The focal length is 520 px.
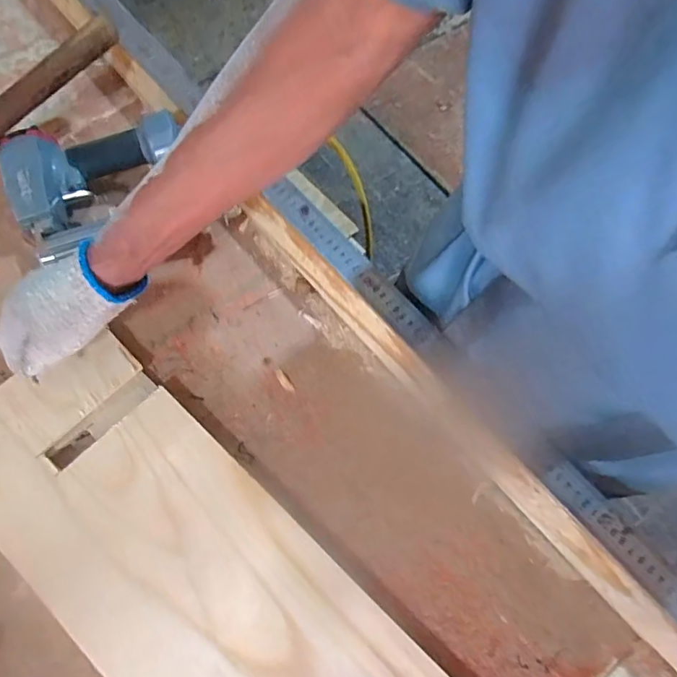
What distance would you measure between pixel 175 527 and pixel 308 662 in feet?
0.518

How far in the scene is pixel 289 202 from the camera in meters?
0.553

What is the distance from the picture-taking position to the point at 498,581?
47.4 centimetres

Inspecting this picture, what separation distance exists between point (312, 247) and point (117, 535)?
1.093 ft

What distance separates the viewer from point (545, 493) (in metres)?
0.474

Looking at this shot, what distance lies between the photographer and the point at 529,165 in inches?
11.19

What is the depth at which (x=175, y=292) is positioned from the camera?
0.543 meters

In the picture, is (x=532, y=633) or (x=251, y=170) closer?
(x=251, y=170)

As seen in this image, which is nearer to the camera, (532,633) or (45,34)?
(532,633)

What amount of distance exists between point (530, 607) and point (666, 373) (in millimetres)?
284

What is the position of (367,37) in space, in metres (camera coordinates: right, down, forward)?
(0.014, -0.185, 0.351)

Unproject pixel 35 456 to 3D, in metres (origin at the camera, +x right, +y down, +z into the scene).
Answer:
(-0.276, 0.106, 0.424)

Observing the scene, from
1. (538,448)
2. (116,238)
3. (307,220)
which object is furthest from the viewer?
(307,220)

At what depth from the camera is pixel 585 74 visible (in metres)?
0.238

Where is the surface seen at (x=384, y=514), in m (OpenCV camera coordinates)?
(0.041, 0.172, 0.495)

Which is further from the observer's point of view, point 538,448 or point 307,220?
point 307,220

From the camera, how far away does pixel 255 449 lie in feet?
1.561

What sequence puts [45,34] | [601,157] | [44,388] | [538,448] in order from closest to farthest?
[601,157]
[44,388]
[538,448]
[45,34]

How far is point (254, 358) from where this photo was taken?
0.513 metres

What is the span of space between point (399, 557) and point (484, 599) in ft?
0.263

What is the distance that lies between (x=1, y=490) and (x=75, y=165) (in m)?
0.342

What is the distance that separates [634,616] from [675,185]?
1.334 ft

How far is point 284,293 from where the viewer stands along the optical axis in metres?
0.556
